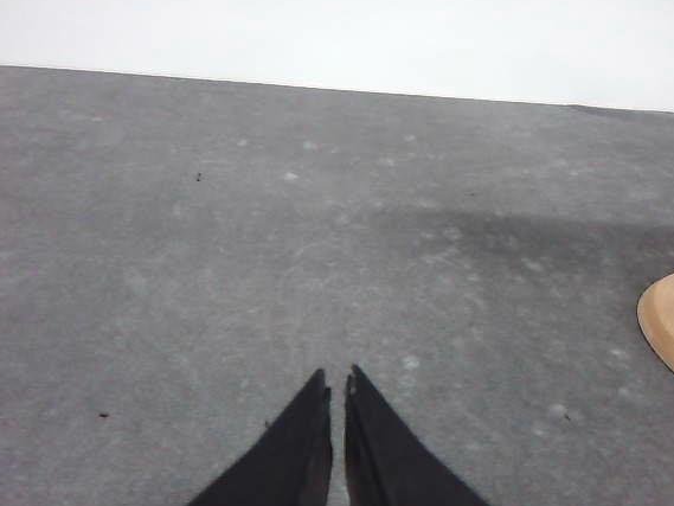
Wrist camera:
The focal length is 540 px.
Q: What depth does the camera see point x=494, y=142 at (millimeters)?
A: about 589 millimeters
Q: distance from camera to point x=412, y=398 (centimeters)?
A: about 27.0 centimeters
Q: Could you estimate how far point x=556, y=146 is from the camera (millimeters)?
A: about 598 millimeters
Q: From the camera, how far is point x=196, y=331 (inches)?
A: about 11.7 inches
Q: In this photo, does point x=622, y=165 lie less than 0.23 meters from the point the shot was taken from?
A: no
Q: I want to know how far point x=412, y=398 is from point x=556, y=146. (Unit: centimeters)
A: about 43.1 centimeters
